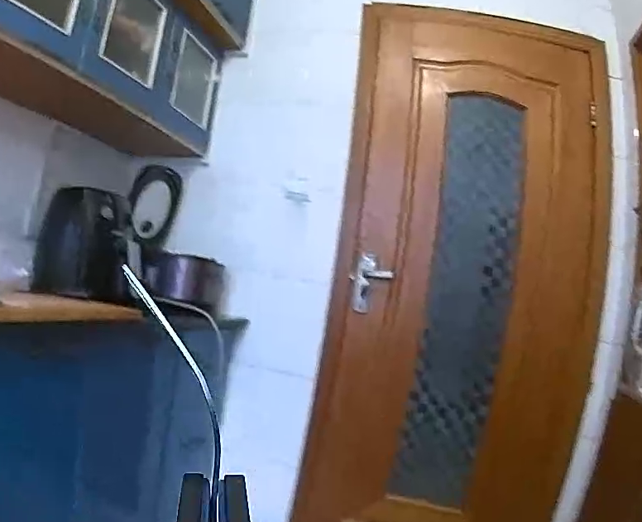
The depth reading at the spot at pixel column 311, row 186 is 5.4 ft.
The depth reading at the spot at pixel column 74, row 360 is 2.7 ft.
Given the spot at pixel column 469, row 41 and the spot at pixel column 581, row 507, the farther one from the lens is the spot at pixel column 469, row 41.
